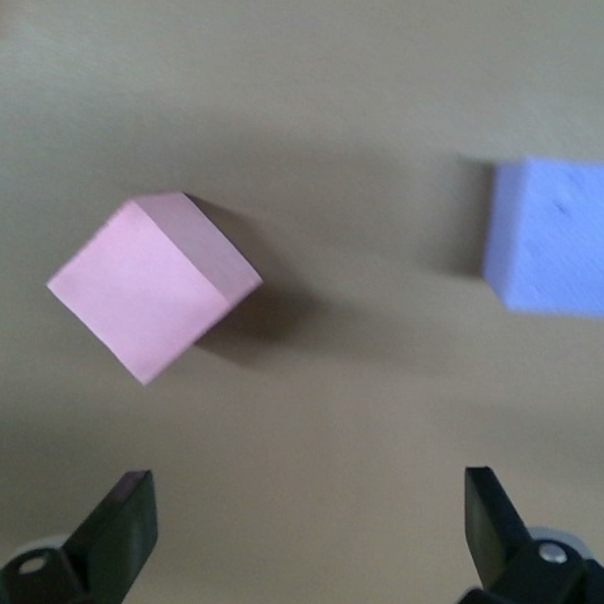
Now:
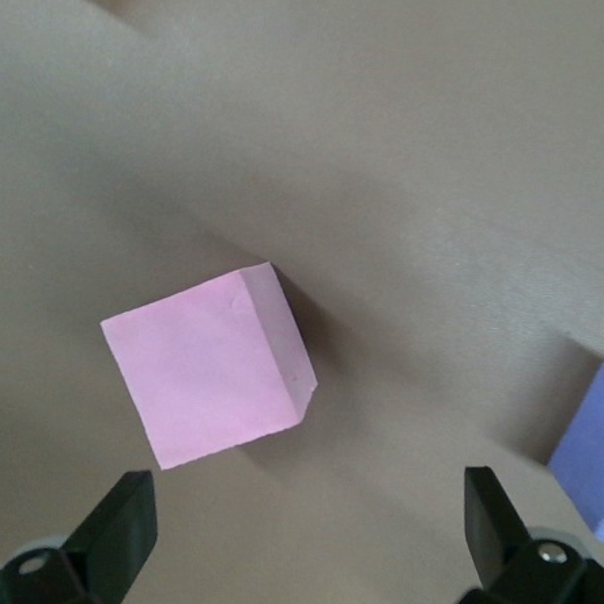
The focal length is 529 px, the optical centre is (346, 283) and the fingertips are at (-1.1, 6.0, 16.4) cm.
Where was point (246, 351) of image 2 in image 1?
[166, 263]
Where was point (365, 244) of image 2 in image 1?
[252, 144]
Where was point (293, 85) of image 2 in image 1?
[138, 31]
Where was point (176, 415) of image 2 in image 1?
[134, 335]
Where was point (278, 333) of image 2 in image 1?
[194, 242]
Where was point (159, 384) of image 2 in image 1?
[112, 315]
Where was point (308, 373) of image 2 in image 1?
[244, 270]
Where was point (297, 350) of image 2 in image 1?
[226, 254]
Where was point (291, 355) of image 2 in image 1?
[216, 256]
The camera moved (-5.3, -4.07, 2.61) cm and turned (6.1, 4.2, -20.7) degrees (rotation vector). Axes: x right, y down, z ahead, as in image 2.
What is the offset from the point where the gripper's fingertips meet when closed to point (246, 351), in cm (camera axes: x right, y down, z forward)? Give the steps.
In image 1: (166, 263)
Lens distortion: small
Without the rotation = (166, 263) rotated by (-6.1, -4.2, 20.7) degrees = (133, 248)
Disparity in x = 133 - 246 = -113 px
Pixels from centre = 133 - 346 = -213 px
Depth = (focal length * move right - pixels from centre * move ahead) / disparity = (529 * (-5.3) - (-213) * 2.61) / (-113) = (-2803.7 - (-555.93)) / (-113) = -2247.77 / (-113) = 19.9 cm
Right of the camera = (x - centre x) * depth / focal length = (246 - 346) * 19.9 / 529 = -3.8 cm
Down from the camera = (y - centre y) * depth / focal length = (351 - 283) * 19.9 / 529 = 2.6 cm
From the fingertips = (right, down, depth) - fingertips = (-3.8, 2.6, 19.9) - (-1.1, 6.0, 16.4) = (-2.7, -3.4, 3.5) cm
Between the fingers? no
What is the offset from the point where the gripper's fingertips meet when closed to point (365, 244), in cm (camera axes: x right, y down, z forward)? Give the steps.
In image 1: (252, 144)
Lens distortion: small
Without the rotation = (252, 144) rotated by (-6.1, -4.2, 20.7) degrees = (260, 170)
Disparity in x = 260 - 365 = -105 px
Pixels from centre = 260 - 346 = -86 px
Depth = (focal length * move right - pixels from centre * move ahead) / disparity = (529 * (-5.3) - (-86) * 2.61) / (-105) = (-2803.7 - (-224.46)) / (-105) = -2579.24 / (-105) = 24.6 cm
Right of the camera = (x - centre x) * depth / focal length = (365 - 346) * 24.6 / 529 = 0.9 cm
Down from the camera = (y - centre y) * depth / focal length = (244 - 283) * 24.6 / 529 = -1.8 cm
From the fingertips = (right, down, depth) - fingertips = (0.9, -1.8, 24.6) - (-1.1, 6.0, 16.4) = (2.0, -7.8, 8.2) cm
Between the fingers? no
